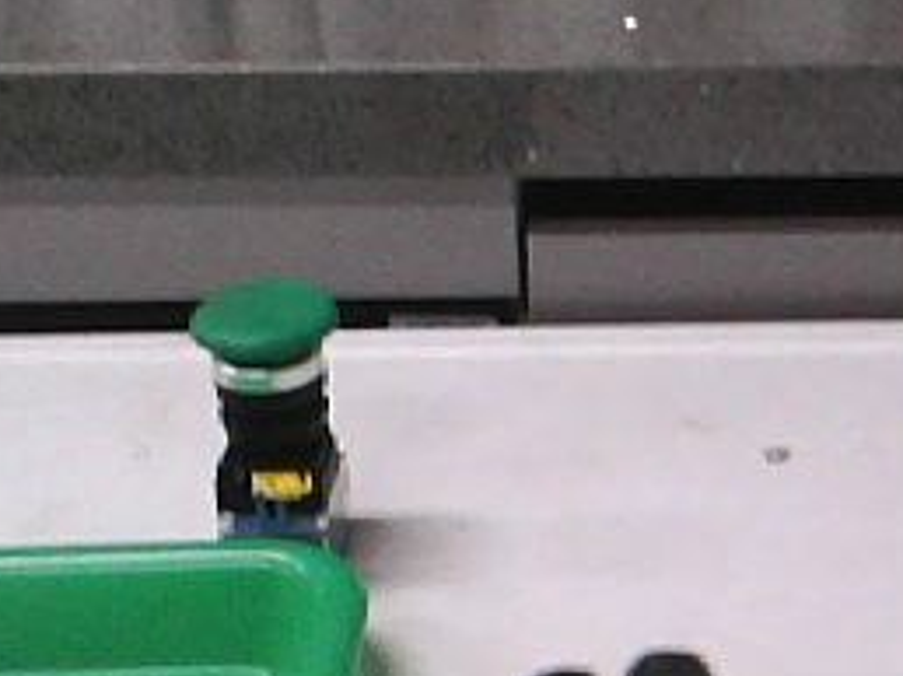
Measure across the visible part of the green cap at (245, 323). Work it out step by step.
True size ≈ 3.6 cm
Edge pixels: (190, 323), (334, 323)
Size in pixels = 334 − 190 = 144 px
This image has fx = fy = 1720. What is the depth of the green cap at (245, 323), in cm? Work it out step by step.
Distance = focal length × true size / size in pixels = 1720 × 3.6 / 144 = 43.0 cm
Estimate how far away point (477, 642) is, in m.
0.44
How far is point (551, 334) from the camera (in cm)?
60.3
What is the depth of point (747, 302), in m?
0.62
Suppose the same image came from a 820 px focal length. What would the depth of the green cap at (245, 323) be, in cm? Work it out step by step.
Distance = focal length × true size / size in pixels = 820 × 3.6 / 144 = 20.5 cm
